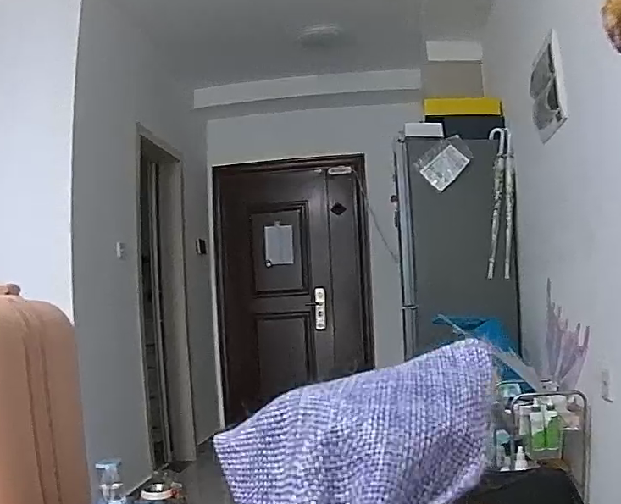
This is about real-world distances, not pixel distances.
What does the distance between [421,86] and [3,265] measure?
3103 millimetres

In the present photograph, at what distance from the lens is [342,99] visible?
4.686 m

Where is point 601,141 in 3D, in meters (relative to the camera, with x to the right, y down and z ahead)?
(0.811, -0.346, 1.646)

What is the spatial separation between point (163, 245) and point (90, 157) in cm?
120.0

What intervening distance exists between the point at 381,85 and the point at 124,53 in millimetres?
1945

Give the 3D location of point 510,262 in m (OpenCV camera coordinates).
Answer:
(0.943, 0.029, 2.902)

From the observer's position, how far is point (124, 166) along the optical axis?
131.64 inches

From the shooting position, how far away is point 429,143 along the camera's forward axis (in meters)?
2.997

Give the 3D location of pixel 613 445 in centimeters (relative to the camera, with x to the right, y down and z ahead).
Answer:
(85.2, 51.3, 156.2)

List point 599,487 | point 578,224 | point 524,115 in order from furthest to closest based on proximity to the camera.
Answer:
point 524,115, point 578,224, point 599,487

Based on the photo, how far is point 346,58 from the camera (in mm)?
4260

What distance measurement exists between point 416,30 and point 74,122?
2149 mm

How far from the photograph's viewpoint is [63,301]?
8.715ft

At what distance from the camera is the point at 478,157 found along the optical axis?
2.961 m

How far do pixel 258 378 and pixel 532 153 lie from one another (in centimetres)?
293.6

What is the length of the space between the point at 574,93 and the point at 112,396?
246.8 cm

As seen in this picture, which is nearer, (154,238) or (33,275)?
(33,275)

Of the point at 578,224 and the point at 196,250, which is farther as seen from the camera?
the point at 196,250

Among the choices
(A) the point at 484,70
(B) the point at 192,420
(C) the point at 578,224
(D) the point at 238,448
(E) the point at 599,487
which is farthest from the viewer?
(B) the point at 192,420

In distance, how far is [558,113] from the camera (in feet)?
6.673

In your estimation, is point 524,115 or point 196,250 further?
point 196,250

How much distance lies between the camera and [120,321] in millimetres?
3175

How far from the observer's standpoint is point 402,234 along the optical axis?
119.54 inches
